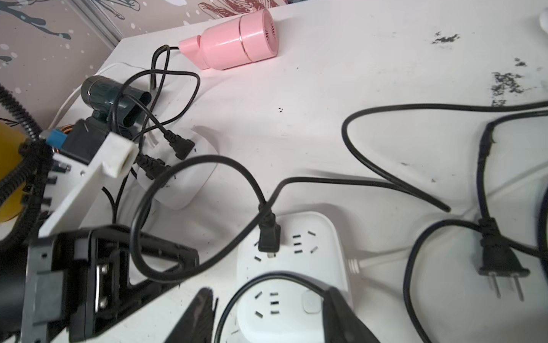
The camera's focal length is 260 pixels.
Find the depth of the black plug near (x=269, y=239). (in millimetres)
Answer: Around 234 millimetres
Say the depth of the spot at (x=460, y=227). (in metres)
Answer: Around 0.227 metres
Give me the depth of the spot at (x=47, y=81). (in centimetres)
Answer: Around 61.3 centimetres
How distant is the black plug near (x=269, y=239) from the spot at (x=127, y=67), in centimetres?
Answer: Around 58.4 centimetres
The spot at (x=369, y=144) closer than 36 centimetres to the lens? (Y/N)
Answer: Y
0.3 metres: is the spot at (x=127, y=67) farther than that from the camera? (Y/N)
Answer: Y
